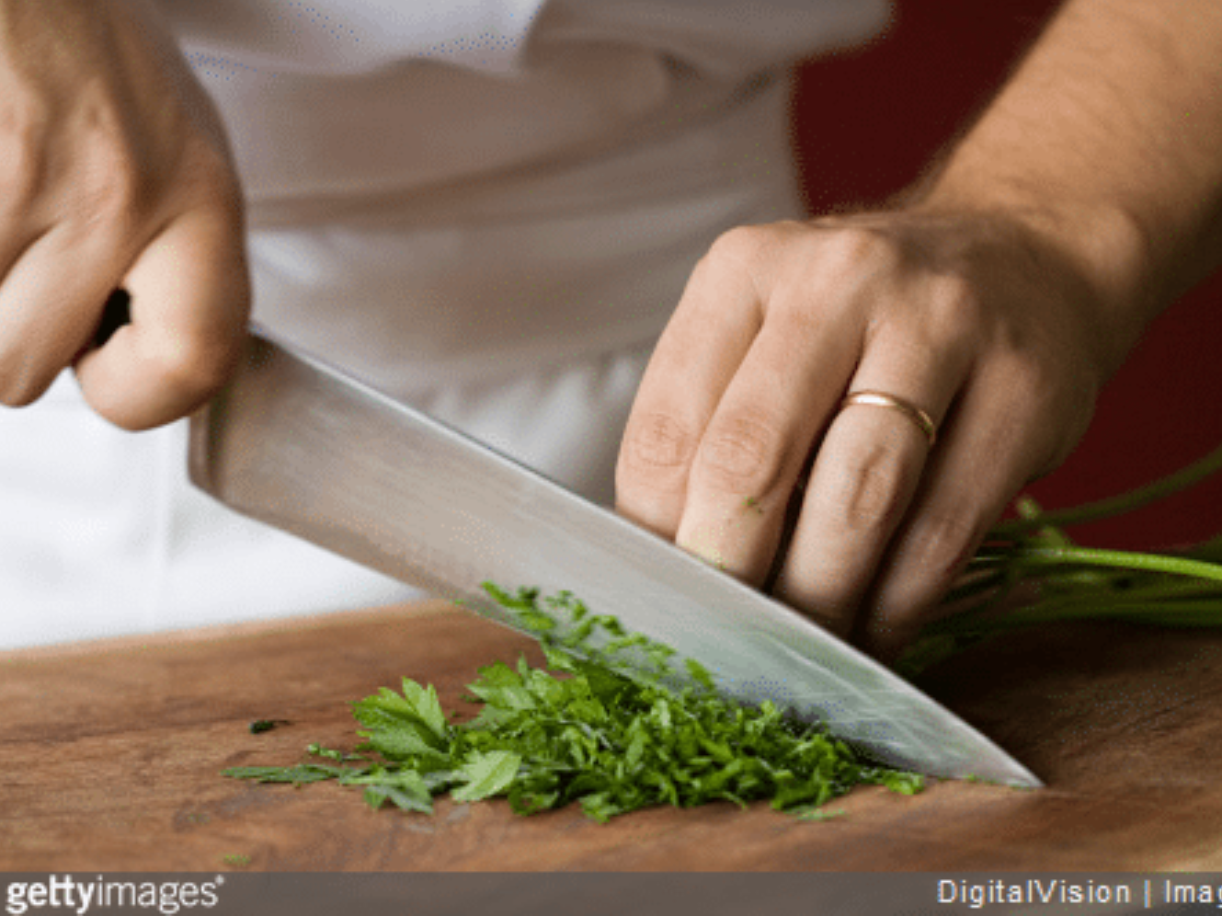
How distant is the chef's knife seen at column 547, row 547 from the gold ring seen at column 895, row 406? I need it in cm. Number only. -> 8.7
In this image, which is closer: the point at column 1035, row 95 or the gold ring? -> gold ring
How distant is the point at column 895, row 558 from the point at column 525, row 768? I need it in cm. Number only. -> 10.0
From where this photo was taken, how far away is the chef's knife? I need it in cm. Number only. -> 49.2
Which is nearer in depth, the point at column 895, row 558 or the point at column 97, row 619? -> point at column 895, row 558
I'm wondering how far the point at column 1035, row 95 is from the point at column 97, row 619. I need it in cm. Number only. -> 31.6
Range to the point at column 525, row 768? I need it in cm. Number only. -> 46.2
